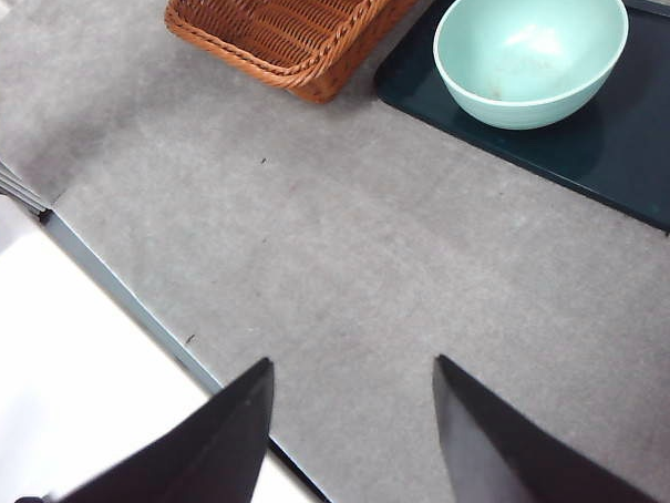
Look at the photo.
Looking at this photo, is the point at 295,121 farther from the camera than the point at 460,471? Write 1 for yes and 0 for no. 1
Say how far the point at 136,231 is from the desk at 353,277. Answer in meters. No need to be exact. Around 0.21 m.
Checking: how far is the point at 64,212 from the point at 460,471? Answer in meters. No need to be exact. Looks like 0.47 m.
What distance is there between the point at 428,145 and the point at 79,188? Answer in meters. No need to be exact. It comes to 0.33 m.
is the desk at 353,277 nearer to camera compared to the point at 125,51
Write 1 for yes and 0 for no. 1
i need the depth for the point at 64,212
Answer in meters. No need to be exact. 0.48 m or so.
